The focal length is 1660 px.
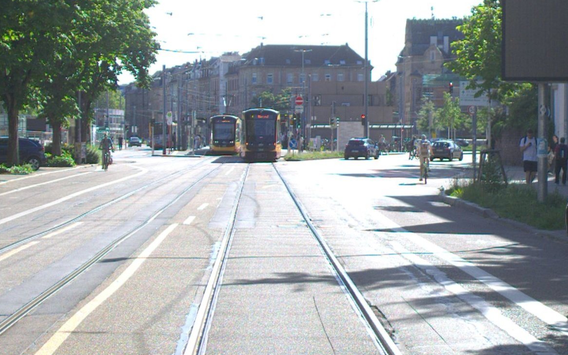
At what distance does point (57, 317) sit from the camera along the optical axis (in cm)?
1389

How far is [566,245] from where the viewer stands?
23665 mm

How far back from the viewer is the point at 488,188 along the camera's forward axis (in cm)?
4045

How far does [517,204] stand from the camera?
117 ft

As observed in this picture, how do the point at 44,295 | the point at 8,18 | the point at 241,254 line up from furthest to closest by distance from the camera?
the point at 8,18
the point at 241,254
the point at 44,295

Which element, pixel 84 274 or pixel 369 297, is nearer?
pixel 369 297

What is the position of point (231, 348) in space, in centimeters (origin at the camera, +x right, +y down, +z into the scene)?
(-38, 122, 1195)

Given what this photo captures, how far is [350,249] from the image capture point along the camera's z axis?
72.8 ft

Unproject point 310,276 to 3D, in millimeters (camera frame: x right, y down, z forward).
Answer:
(286, 1061, 17918)

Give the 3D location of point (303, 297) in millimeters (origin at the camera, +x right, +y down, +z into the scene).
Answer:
(181, 1122, 15579)

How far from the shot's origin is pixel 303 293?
16110mm

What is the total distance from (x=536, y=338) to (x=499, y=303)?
2691 mm

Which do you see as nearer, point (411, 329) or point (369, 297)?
point (411, 329)

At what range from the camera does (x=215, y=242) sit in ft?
78.0

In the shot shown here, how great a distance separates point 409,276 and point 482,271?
1.12 meters

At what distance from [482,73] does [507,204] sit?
15.7m

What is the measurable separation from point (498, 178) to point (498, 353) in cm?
3189

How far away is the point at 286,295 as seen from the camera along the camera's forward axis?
1590 cm

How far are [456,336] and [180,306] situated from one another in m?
3.14

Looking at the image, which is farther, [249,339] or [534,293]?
[534,293]

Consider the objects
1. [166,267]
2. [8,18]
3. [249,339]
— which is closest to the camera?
[249,339]

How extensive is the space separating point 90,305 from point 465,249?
8505 millimetres

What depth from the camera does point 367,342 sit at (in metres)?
12.4
